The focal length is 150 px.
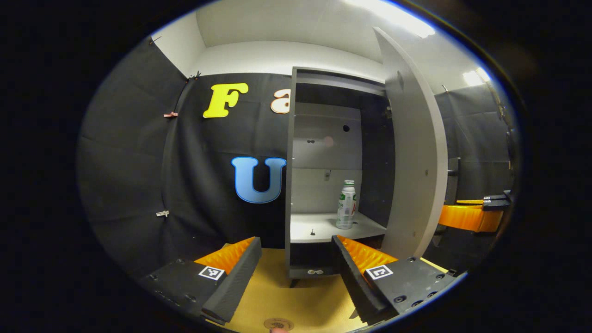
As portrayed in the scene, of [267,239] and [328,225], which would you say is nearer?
[328,225]

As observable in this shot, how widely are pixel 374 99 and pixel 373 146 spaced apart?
237 mm

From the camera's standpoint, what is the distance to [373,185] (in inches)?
22.36

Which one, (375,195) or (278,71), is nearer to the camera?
(375,195)

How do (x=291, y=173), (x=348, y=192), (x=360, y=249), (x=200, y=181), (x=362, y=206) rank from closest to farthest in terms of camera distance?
(x=360, y=249), (x=291, y=173), (x=348, y=192), (x=362, y=206), (x=200, y=181)

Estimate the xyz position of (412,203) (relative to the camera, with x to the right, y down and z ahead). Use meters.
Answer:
(0.333, 0.113, 0.310)

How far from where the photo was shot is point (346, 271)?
0.08 m

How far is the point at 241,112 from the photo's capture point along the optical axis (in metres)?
0.81

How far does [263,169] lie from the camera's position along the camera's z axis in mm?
829

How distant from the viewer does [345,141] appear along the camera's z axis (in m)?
0.69

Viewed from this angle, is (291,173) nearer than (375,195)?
Yes

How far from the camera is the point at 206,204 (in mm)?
772

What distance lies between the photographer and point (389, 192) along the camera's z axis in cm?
44.0

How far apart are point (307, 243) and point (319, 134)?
21.06 inches

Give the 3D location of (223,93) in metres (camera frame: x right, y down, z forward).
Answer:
(-0.473, -0.561, 0.783)

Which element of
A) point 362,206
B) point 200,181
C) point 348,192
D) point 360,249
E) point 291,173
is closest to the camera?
point 360,249

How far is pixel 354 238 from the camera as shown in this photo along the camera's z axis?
1.273 ft

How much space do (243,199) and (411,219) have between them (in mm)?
819

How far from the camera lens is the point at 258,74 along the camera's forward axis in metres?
0.83

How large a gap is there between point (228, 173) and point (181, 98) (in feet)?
2.43

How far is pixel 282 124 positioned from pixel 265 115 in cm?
12.5

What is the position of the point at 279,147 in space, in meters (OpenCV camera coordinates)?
(-0.089, -0.134, 0.844)

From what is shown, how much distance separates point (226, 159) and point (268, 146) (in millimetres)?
263
